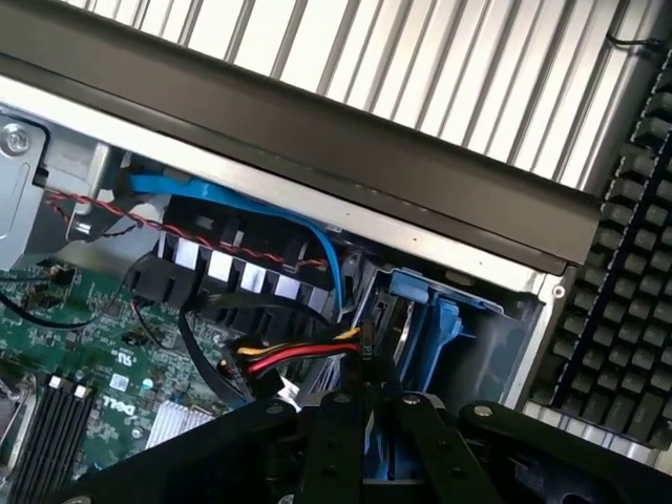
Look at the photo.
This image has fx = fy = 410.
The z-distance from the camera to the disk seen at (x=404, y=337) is 19 cm.
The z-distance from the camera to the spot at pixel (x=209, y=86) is 16 cm.
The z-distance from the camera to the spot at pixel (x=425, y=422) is 10 cm.
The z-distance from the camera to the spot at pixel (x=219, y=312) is 25 cm.
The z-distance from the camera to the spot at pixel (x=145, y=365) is 33 cm.
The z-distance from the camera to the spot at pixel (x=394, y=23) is 33 cm.
